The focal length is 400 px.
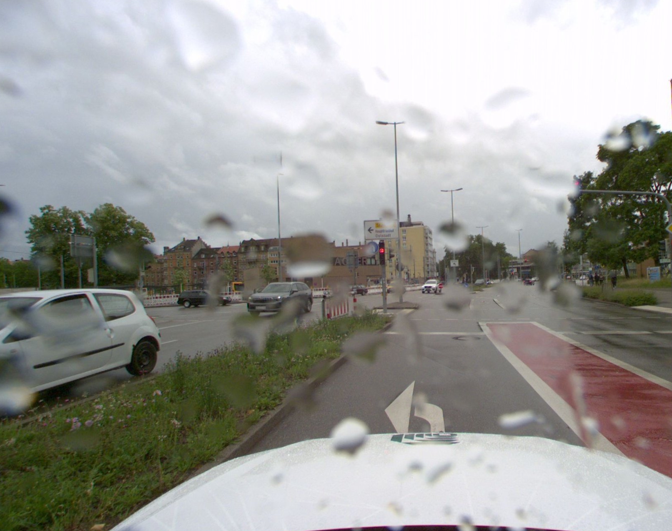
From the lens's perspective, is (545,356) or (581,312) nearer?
(545,356)

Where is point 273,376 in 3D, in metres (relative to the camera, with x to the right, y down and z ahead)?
(-0.80, 1.52, 5.86)

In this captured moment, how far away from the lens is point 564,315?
606 inches

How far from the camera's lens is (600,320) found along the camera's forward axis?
12.7m

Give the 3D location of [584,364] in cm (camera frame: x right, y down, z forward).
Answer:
(437, 172, 634)

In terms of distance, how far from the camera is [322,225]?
19.7 metres

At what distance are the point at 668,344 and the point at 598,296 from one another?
2016cm

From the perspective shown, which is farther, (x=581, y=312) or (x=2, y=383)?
(x=581, y=312)

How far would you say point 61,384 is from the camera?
604 centimetres

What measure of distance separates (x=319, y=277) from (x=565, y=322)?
48.4m

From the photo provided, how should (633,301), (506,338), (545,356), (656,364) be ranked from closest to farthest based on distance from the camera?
(656,364) < (545,356) < (506,338) < (633,301)

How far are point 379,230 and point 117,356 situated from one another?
557 inches

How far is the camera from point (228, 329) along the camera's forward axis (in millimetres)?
14749

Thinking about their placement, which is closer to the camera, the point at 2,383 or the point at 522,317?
the point at 2,383

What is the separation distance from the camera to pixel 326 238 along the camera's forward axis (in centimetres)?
1986

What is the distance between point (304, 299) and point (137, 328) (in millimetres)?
15217

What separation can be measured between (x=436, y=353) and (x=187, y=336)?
4.96 metres

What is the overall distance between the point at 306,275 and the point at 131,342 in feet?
196

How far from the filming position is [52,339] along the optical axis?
6.02 metres

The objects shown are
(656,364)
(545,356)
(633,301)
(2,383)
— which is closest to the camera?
(2,383)

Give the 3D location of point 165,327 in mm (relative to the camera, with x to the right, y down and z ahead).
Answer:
(-2922, 1120, 8009)

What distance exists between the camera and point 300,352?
7302mm

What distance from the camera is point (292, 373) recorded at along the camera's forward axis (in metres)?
6.37
